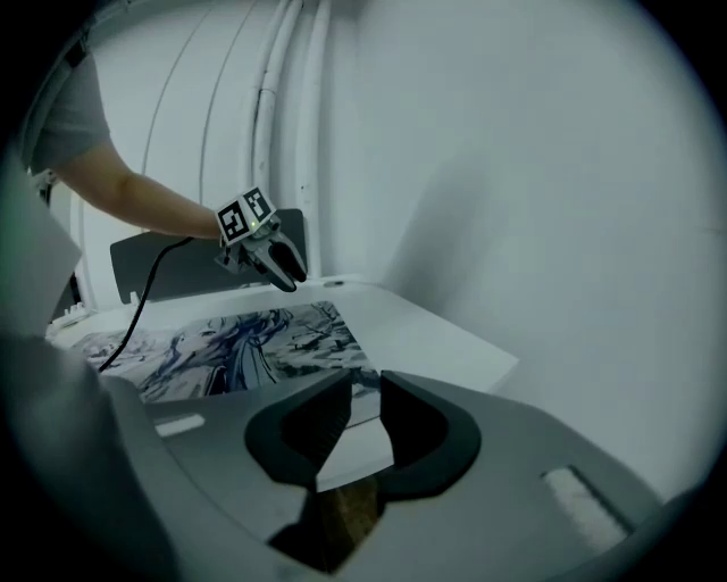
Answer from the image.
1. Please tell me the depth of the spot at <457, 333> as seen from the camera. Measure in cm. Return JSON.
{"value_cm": 26}
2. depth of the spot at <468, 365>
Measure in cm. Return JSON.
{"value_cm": 19}
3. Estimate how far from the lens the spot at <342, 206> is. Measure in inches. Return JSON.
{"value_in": 26}
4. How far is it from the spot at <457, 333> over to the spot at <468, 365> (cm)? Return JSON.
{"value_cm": 8}
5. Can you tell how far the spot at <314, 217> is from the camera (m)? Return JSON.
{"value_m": 0.56}
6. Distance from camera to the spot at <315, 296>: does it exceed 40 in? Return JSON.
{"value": false}
